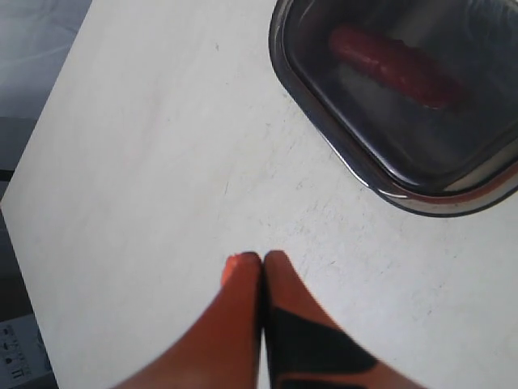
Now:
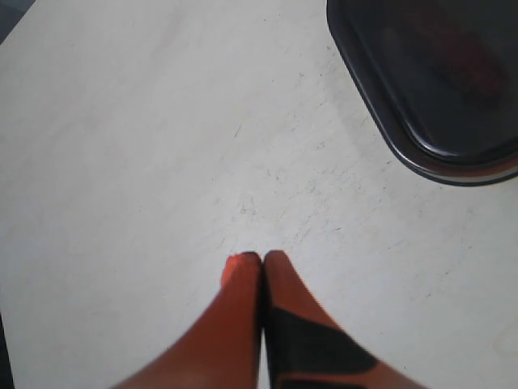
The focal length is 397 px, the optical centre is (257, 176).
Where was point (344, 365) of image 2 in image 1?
on the gripper
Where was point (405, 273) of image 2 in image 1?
[403, 294]
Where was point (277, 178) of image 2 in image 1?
[268, 225]
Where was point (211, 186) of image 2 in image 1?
[214, 244]
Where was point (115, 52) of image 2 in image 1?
[112, 139]
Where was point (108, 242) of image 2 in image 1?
[139, 315]
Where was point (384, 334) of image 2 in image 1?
[398, 359]
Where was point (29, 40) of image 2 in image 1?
[43, 145]
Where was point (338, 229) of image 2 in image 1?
[333, 263]
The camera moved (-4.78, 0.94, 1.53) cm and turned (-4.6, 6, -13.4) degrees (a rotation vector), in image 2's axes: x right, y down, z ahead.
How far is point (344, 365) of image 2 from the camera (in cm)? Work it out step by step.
Same point in image 1: it moves with the camera, so can't triangulate
Estimated depth ≈ 6.4 cm
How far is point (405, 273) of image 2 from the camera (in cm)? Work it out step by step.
Same point in image 1: (403, 294)
Lens distortion: small
Without the rotation = (403, 294) rotated by (4.6, -6, 13.4) degrees = (329, 282)
Shift in x = 329 - 405 = -76 px
Pixels from centre = 329 - 257 = 72 px
Depth = (focal length · move right - pixels from centre · move ahead) / shift = (397 · (-4.78) - 72 · 1.53) / (-76) = (-1897.66 - 110.16) / (-76) = -2007.82 / (-76) = 26.4 cm
